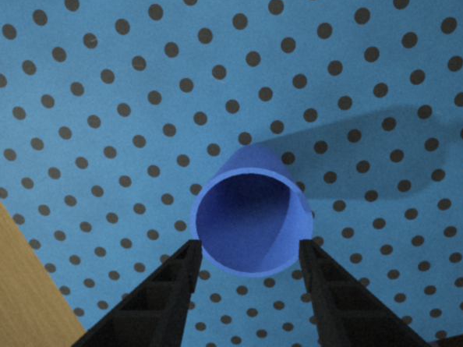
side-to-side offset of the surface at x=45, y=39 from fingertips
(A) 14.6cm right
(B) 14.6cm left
B
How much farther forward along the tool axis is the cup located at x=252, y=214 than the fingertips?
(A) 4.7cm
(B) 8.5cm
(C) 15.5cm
B
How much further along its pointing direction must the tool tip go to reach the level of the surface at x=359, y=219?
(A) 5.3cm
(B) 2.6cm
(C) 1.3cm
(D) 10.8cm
D
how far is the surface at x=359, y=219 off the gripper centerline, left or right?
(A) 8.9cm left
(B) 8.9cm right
B
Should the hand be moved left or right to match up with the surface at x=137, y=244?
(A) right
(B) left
B
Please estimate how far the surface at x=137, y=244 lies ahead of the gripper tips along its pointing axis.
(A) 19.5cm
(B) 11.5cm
B
